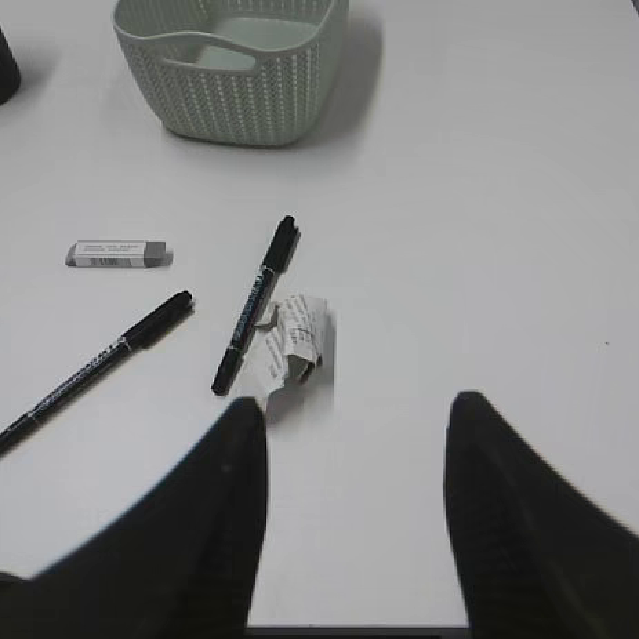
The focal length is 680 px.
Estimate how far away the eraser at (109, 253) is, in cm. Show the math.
Real size ≈ 6.2 cm
Edges: (68, 253), (166, 253)
Size in pixels = 166 − 68 = 98 px
Distance = focal length × real size ÷ size in pixels = 680 × 6.2 ÷ 98 = 43.0 cm
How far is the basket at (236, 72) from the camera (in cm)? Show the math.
Real size ≈ 14.1 cm
Edges: (133, 73), (334, 73)
Size in pixels = 334 − 133 = 201 px
Distance = focal length × real size ÷ size in pixels = 680 × 14.1 ÷ 201 = 47.7 cm
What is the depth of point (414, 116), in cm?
53.9
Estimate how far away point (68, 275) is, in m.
0.436
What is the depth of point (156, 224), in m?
0.464
